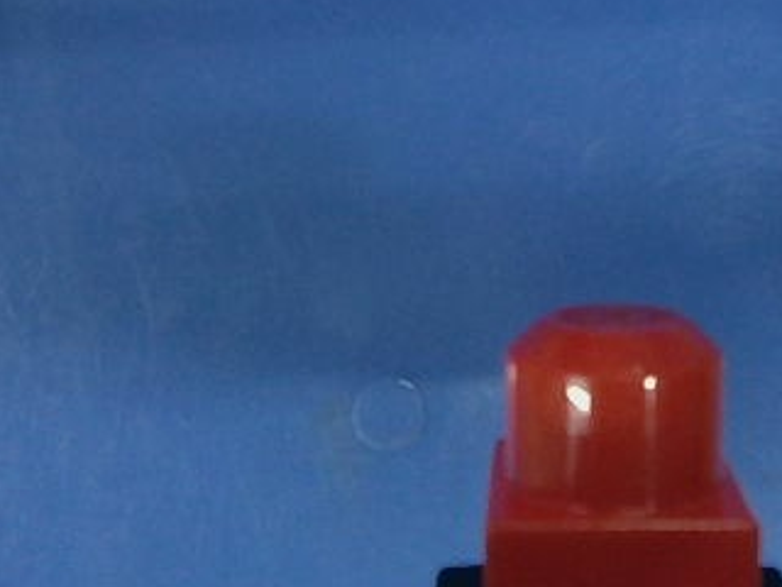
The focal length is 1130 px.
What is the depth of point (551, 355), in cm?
14.3
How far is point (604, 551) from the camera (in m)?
0.135
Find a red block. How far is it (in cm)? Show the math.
Pixel: (621, 551)
Edge pixels: (487, 553), (758, 553)
Size in pixels = 758 - 487 = 271 px
Actual size ≈ 3.2 cm
Depth = focal length * actual size / size in pixels = 1130 * 3.2 / 271 = 13.3 cm
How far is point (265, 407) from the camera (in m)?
0.251
